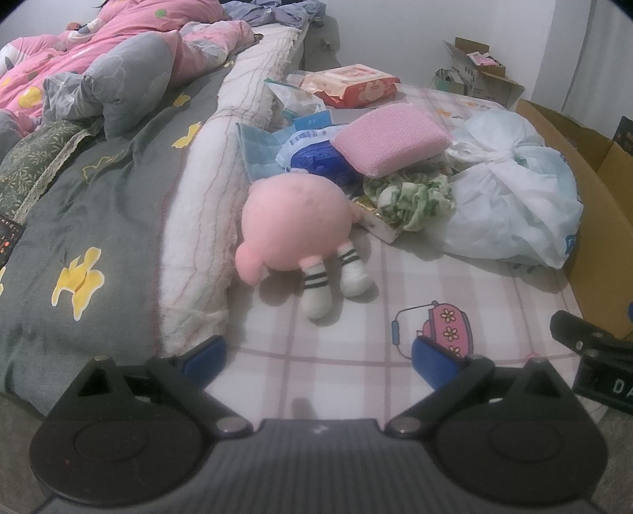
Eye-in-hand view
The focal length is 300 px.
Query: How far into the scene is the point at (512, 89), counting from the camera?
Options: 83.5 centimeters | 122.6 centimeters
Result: 122.6 centimeters
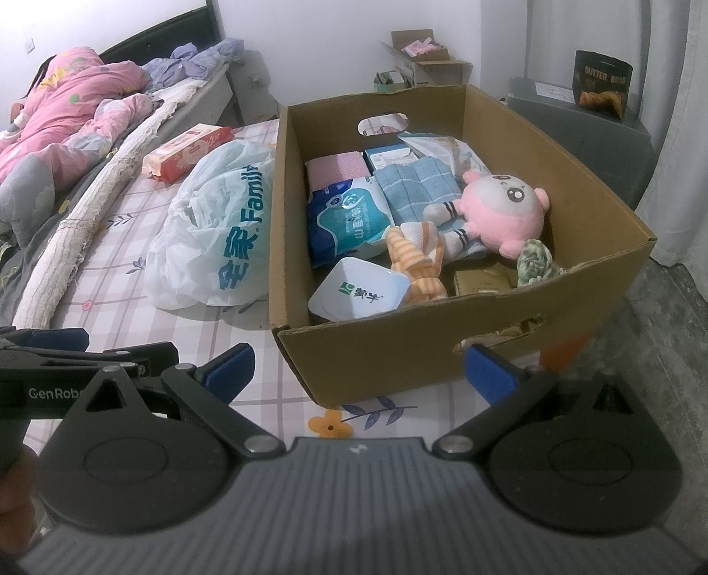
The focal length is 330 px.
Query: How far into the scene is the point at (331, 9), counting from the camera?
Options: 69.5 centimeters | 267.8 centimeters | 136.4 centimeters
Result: 136.4 centimeters
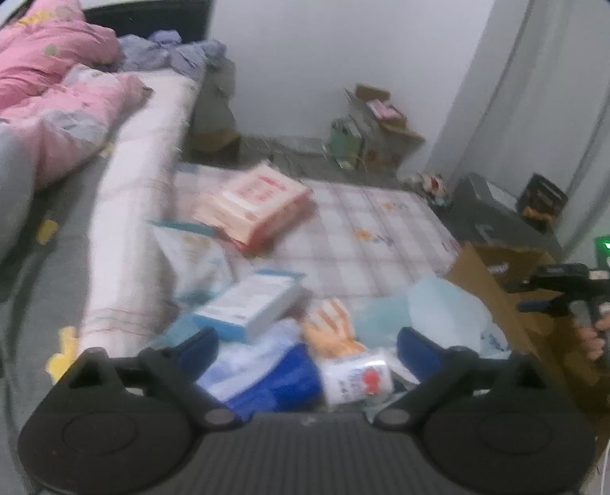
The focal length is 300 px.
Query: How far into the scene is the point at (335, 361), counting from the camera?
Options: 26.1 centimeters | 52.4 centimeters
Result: 26.1 centimeters
